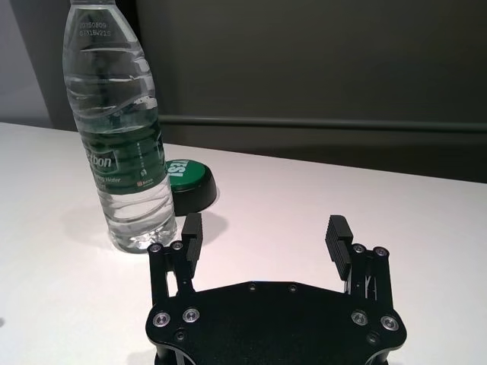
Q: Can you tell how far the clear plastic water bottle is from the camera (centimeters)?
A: 20.0 centimeters.
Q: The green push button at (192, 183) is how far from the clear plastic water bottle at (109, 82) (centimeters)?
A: 15.3 centimeters.
